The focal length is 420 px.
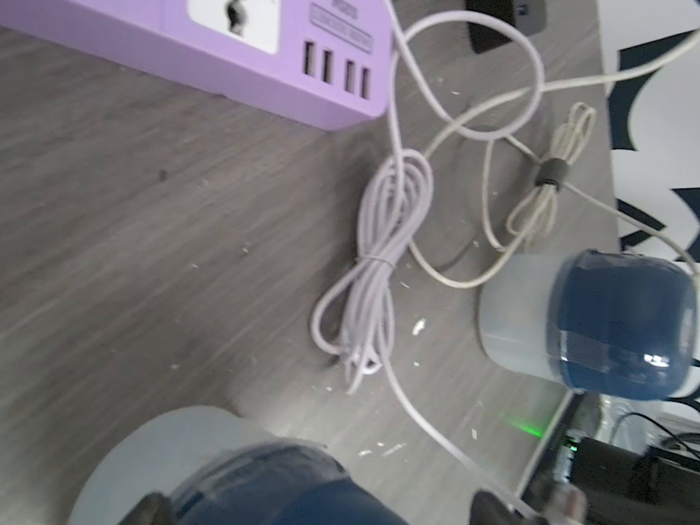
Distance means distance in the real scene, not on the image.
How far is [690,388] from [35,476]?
820 mm

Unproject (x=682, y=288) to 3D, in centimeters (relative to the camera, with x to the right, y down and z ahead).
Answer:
(18.8, 1.5, 25.9)

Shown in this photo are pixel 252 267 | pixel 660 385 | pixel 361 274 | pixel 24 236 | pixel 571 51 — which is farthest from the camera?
pixel 571 51

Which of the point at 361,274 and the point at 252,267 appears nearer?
the point at 252,267

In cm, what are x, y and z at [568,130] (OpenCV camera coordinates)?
(17.5, -9.9, 36.7)

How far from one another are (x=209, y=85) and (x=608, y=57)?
1.777ft

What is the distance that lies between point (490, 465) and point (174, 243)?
1.009 ft

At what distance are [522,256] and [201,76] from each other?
25.8cm

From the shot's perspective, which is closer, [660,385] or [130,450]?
[130,450]

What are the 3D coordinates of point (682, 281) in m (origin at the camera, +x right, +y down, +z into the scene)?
(0.189, 0.011, 0.262)

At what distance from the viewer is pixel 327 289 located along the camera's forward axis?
214 millimetres

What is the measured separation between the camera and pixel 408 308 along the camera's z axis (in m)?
0.263

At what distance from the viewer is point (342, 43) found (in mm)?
170

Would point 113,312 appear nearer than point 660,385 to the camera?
Yes

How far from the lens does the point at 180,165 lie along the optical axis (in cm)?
15.7

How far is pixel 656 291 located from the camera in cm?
25.5

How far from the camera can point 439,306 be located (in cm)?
28.7

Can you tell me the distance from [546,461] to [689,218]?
1.175 ft

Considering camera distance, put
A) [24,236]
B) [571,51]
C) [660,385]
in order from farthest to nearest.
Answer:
[571,51], [660,385], [24,236]

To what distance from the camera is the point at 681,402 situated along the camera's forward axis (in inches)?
27.17

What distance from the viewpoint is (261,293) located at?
0.186 m

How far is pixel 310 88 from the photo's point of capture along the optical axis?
16.0 cm

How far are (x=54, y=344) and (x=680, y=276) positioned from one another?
0.318m
